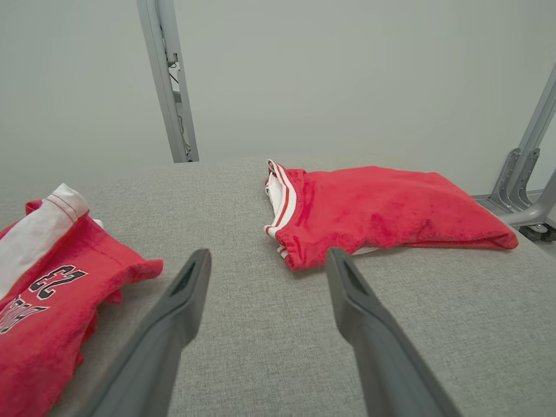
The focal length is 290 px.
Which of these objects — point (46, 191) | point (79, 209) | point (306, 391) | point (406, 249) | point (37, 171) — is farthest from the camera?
point (37, 171)

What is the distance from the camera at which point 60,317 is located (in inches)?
5.94

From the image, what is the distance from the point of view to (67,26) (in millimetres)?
585

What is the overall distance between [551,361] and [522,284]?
2.85 inches

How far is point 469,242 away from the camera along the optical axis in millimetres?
278

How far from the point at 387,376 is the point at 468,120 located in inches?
39.15

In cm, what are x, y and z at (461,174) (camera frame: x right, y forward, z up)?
(58.8, 94.6, 10.9)

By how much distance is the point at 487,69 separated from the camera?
2.592ft

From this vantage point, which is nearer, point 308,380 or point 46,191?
point 308,380

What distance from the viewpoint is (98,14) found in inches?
23.14

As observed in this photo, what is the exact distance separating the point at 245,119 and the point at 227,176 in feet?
1.299

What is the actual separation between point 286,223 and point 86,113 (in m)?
0.660

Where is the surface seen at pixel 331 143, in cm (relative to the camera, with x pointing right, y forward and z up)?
(14.9, 82.8, 18.1)

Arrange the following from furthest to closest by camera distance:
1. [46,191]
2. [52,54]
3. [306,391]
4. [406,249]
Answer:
[52,54] → [46,191] → [406,249] → [306,391]

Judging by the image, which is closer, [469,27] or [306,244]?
[306,244]

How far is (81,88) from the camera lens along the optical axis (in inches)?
25.36

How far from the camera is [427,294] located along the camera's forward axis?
0.228m

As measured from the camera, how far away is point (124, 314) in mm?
199

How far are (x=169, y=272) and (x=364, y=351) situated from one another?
20.1cm

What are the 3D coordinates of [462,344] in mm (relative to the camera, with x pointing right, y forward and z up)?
(128, 195, -95)

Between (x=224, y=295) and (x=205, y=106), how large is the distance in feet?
2.033

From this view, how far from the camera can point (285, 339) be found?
0.190 metres

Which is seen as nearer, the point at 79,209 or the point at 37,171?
the point at 79,209
